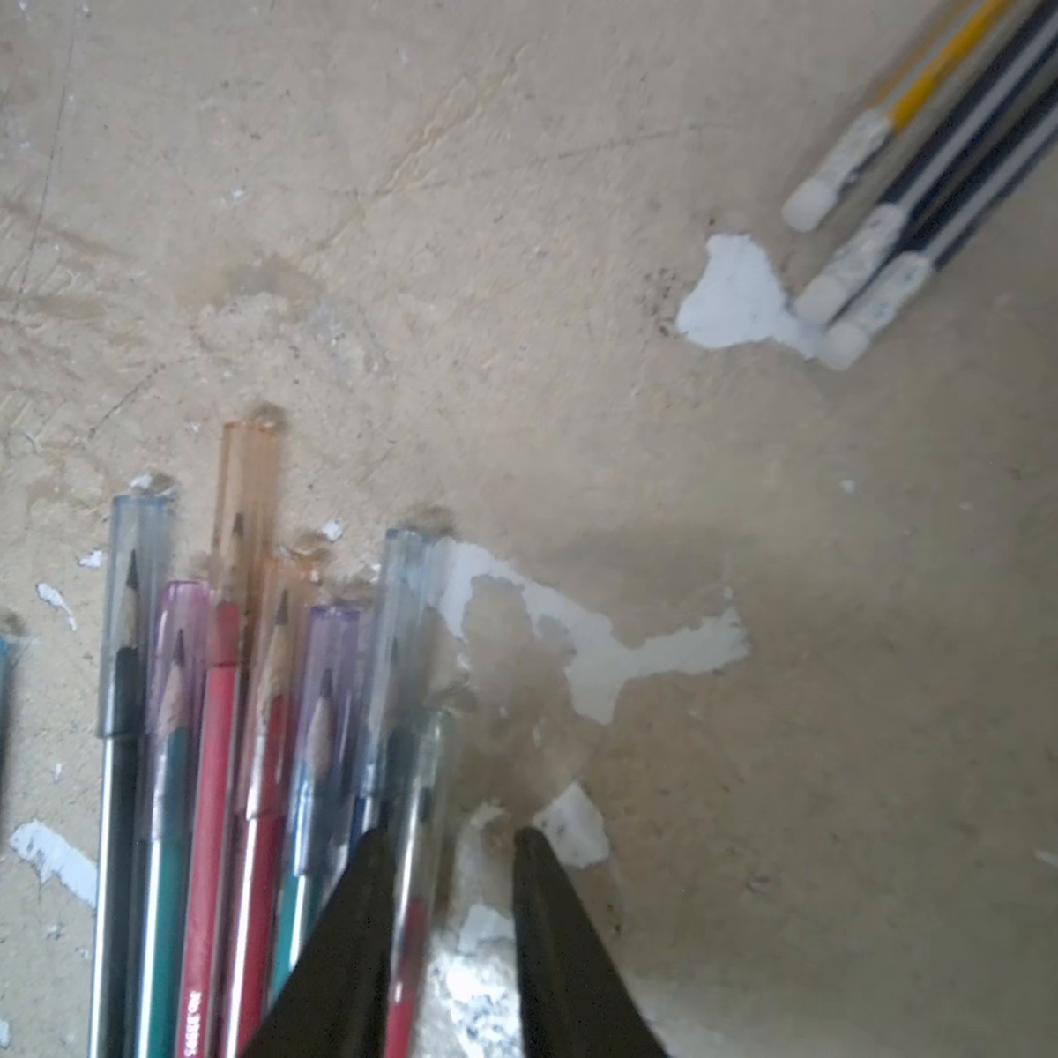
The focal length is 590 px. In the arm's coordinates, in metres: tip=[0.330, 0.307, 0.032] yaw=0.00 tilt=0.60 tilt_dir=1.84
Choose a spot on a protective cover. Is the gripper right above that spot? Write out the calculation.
Protective cover: pixel (247, 495)
Going straight down, the gripper lands at: (469, 821)
Offset right in the picture ≈ -0.045 m
Offset up in the picture ≈ 0.060 m
Picture right, in the arm's axes = (cos(yaw), sin(yaw)) = (cos(0.00), sin(0.00)) = (1.000, 0.000)
Picture up, in the arm's axes = (-sin(yaw), cos(yaw)) = (0.000, 1.000)
Move = offset right × picture right + offset up × picture up = -0.045 × (1.000, 0.000) + 0.060 × (0.000, 1.000) = (-0.045, 0.060) m
Target = tip + move = (0.330, 0.307) + (-0.045, 0.060) = (0.285, 0.367) m
Length of the move = √((-0.045)² + 0.060²) = 0.075 m
Lined up (within 0.02 m)? 0.075 ≥ 0.02, so no
